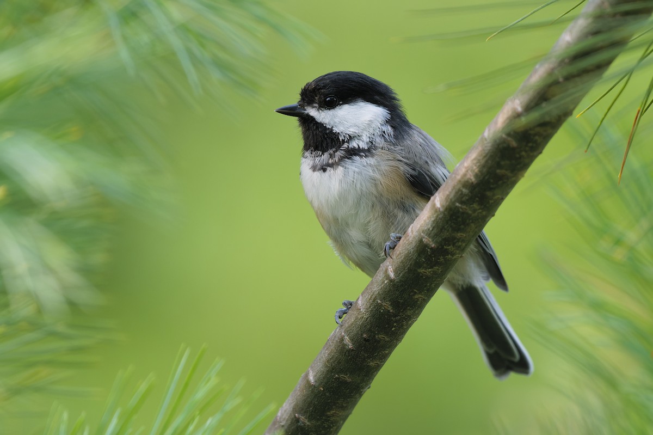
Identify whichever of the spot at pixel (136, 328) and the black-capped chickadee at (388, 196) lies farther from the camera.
the spot at pixel (136, 328)
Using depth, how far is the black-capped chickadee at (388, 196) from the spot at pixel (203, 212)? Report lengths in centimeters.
13.9 centimeters
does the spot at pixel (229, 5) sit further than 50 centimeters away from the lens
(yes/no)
no
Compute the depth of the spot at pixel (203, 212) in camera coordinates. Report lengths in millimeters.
426 millimeters
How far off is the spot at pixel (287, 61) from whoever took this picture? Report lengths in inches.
17.7 inches
